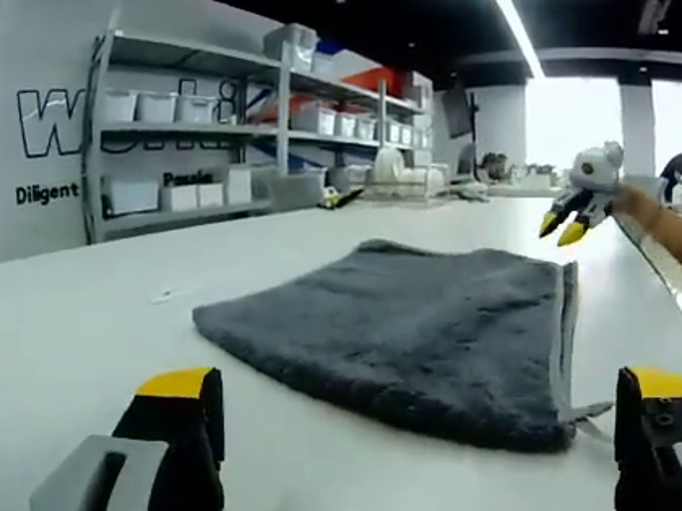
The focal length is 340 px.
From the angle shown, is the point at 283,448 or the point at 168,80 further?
the point at 168,80

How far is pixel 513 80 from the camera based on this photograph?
490.4 cm

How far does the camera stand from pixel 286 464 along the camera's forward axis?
15.8 centimetres

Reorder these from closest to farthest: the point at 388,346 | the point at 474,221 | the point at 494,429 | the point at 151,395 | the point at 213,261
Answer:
1. the point at 151,395
2. the point at 494,429
3. the point at 388,346
4. the point at 213,261
5. the point at 474,221

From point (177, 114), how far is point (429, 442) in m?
2.52

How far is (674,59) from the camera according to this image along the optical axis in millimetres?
2582

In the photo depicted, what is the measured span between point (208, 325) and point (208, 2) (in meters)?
3.31

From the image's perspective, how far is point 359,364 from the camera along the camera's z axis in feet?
0.75

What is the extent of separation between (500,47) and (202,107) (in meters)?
4.50

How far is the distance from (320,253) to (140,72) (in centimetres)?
253.2

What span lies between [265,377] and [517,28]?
13.577 ft

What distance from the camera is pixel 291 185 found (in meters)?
2.19

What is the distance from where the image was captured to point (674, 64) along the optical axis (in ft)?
9.10

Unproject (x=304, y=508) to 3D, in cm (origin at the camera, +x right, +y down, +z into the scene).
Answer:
(-2.4, 11.7, 12.8)

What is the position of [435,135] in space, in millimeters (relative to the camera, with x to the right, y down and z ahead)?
(1646, -2142, 5694)

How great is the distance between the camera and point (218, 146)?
2820 millimetres

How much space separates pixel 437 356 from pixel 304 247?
0.50 metres

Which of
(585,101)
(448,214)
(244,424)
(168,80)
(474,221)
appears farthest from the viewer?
(585,101)

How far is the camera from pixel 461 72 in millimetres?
5389

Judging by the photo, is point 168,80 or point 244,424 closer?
point 244,424

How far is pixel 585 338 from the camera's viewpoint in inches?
9.51

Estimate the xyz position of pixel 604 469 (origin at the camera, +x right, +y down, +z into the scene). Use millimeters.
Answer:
(121, 115, 109)

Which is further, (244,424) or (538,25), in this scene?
(538,25)
